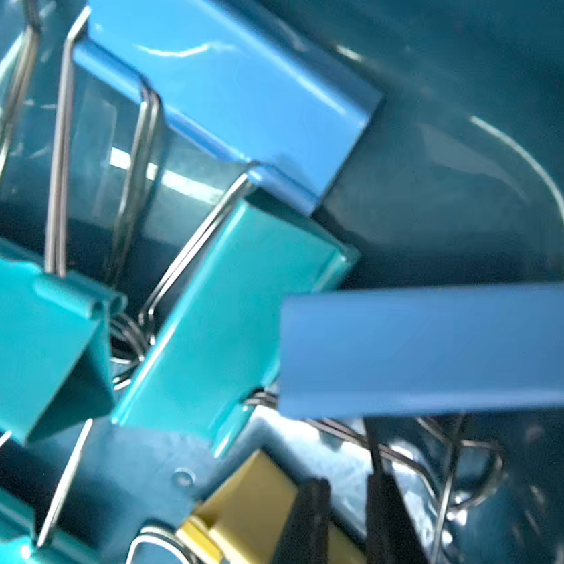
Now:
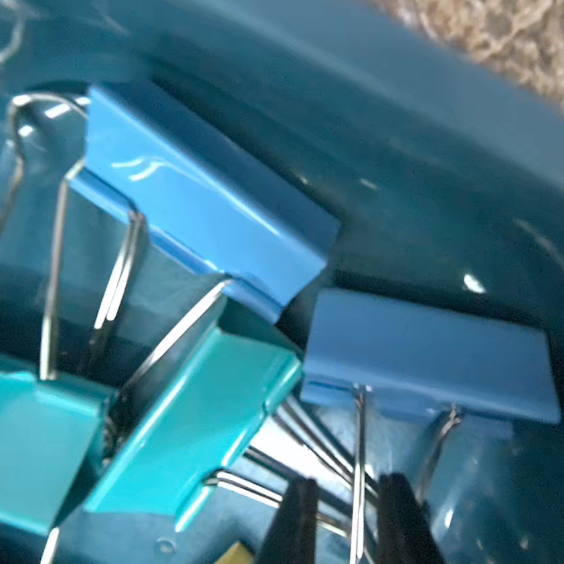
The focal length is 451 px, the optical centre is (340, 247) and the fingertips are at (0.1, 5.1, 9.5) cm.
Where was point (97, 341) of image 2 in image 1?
[120, 239]
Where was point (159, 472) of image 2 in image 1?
[189, 387]
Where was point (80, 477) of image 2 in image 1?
[76, 383]
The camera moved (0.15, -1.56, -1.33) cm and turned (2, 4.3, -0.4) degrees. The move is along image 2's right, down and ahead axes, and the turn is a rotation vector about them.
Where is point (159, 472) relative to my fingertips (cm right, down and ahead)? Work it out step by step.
Match in image 1: (189, 387)
Lens distortion: small, but non-square pixels can throw off triangulation
Depth by eye ≈ 9.9 cm
Right of the camera ≈ -4.0 cm
Down from the camera ≈ 4.6 cm
From the fingertips = (right, down, depth) - fingertips = (-4.0, 4.6, 9.9) - (0.1, 5.1, 9.5) = (-4.1, -0.5, 0.4) cm
Would closing now pinch that exact spot? maybe
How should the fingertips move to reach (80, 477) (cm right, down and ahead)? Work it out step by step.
Match in image 1: (76, 383)
Lens distortion: small, but non-square pixels can throw off triangulation
Depth by eye ≈ 10.2 cm
Right of the camera ≈ -5.9 cm
Down from the camera ≈ 4.9 cm
From the fingertips = (right, down, depth) - fingertips = (-5.9, 4.9, 10.2) - (0.1, 5.1, 9.5) = (-6.0, -0.2, 0.7) cm
Would closing now pinch that exact spot? no
